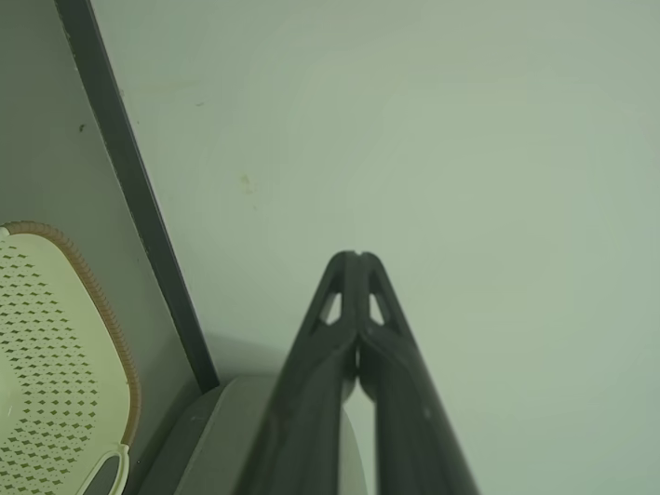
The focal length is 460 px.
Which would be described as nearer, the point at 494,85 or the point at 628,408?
the point at 494,85

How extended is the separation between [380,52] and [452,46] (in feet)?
0.27

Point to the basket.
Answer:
[112,333]

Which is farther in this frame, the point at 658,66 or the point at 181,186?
the point at 181,186

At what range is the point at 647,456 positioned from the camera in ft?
2.23

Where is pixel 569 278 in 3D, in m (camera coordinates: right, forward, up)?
(0.313, 0.572, -0.041)

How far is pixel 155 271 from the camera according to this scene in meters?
0.73

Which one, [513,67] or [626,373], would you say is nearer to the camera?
[513,67]

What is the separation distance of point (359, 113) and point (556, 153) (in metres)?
0.23

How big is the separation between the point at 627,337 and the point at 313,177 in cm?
47.9

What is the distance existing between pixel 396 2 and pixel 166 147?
1.201 feet

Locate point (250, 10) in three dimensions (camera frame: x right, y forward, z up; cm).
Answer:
(-9.3, 53.9, 28.3)

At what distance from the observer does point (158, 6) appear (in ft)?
1.88

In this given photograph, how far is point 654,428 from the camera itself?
0.65 m

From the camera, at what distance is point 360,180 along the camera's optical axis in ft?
1.92

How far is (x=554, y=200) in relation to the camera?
531 mm

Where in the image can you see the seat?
(217, 445)

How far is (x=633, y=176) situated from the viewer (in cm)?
49.7

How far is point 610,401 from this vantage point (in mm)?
642
